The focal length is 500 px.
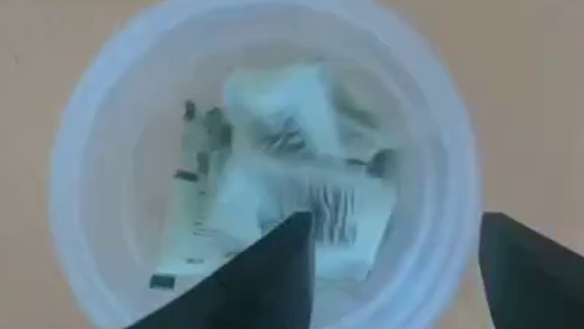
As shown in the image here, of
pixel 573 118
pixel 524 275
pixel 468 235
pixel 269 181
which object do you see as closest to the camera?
pixel 524 275

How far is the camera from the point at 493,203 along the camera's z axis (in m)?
0.198

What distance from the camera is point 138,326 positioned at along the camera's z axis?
0.064 metres

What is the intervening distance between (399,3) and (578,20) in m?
0.075

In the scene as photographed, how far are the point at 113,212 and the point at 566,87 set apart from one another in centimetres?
17.7

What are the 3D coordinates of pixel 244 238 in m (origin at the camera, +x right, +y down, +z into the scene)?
(-0.013, 0.021, 0.146)

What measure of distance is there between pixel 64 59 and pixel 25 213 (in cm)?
6.7

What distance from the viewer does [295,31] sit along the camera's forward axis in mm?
143

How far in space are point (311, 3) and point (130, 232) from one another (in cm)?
8.1

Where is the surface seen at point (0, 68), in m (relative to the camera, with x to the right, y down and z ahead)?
(-0.124, -0.041, 0.225)

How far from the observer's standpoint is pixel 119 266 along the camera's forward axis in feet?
0.443

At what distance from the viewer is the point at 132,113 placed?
0.489ft

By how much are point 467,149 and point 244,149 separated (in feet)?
0.206

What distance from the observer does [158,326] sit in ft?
0.205

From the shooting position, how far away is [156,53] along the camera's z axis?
14.1cm

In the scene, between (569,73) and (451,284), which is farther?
(569,73)

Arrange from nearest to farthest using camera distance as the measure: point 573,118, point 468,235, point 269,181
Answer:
point 468,235 < point 269,181 < point 573,118

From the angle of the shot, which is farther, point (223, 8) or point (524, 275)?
point (223, 8)

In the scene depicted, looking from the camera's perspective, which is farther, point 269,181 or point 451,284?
point 269,181

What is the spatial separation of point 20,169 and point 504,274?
203 millimetres

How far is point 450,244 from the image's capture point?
0.404 ft

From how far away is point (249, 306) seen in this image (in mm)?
66

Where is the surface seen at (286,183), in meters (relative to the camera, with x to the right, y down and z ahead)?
(-0.001, 0.005, 0.147)
